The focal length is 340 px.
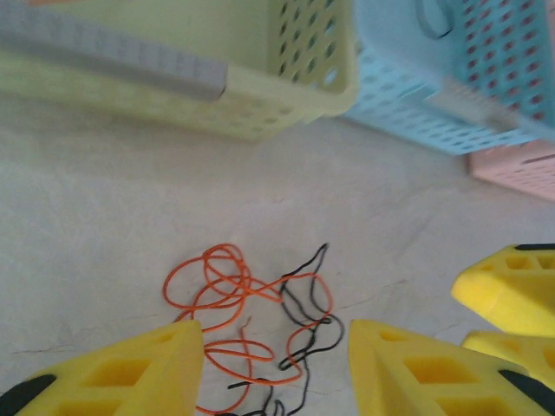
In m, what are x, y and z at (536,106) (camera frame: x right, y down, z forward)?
(0.212, -0.083, 0.271)

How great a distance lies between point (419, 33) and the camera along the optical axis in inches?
12.70

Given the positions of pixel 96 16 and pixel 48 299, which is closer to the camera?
pixel 48 299

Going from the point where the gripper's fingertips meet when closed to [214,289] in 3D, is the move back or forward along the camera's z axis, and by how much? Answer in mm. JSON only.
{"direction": "forward", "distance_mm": 102}

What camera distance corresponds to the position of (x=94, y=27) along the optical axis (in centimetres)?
10.8

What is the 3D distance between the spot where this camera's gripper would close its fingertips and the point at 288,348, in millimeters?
130

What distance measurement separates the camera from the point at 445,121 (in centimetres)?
24.8

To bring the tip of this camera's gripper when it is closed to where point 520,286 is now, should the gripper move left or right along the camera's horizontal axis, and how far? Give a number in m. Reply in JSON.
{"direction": "right", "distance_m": 0.112}

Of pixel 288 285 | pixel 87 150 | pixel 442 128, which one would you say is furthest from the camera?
pixel 442 128

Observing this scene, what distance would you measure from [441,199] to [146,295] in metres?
0.260

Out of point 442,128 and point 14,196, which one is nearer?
point 14,196

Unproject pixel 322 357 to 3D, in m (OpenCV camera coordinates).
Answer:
(0.033, 0.098, 0.224)

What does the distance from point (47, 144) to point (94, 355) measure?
140mm

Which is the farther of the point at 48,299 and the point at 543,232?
the point at 543,232

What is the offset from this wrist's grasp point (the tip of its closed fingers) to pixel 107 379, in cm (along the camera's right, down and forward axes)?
(-3.5, 0.0, -2.2)

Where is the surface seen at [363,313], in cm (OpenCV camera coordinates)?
(6.6, 7.5, 24.6)

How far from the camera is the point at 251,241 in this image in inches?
8.40

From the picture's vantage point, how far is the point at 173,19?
0.207 meters

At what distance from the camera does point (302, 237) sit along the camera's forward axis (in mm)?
231

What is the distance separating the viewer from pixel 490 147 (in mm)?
310

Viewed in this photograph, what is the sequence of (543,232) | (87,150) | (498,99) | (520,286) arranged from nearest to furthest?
(520,286), (87,150), (498,99), (543,232)

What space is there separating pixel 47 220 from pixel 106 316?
55 millimetres

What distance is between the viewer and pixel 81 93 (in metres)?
0.157

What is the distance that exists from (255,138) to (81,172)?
100 mm

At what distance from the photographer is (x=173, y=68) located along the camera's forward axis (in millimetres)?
119

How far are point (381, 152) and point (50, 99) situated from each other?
0.229 meters

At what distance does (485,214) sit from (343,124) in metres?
0.185
